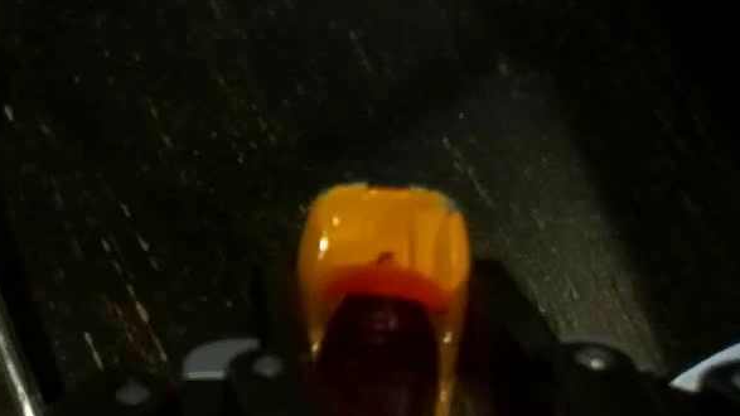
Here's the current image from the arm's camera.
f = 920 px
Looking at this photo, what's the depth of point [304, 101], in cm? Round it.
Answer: 24 centimetres or so.
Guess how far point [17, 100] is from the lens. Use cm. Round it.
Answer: Approximately 23 centimetres.
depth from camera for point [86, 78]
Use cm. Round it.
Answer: The camera is 23 centimetres from point [86, 78].
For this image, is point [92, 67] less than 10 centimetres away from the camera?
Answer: Nope.
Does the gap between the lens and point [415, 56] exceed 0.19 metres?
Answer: Yep.
